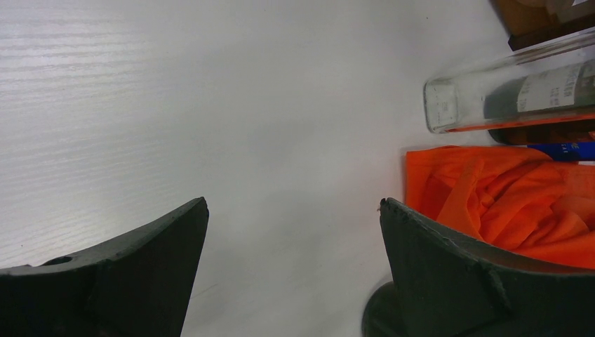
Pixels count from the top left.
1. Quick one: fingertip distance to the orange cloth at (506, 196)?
The orange cloth at (506, 196) is located 25.5 cm from the end effector's fingertips.
